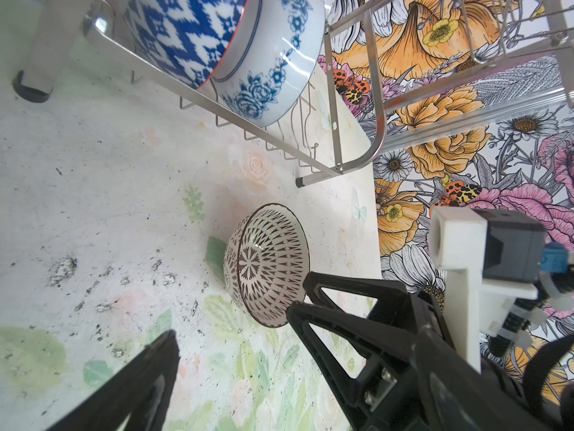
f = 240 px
1. Which is farther out, the point at (105, 380) or the point at (377, 173)?
The point at (377, 173).
2. What's the as-the-crow-flies distance from the point at (80, 98) to the point at (351, 107) (centimeters)?
68.7 cm.
3. Kindly provide the distance between the point at (65, 358) and the point at (105, 380). (Unit: centimeters)
3.0 cm.
4. Compute the depth of the point at (38, 338) in camera coordinates. (Unit: centimeters)
15.1 cm.
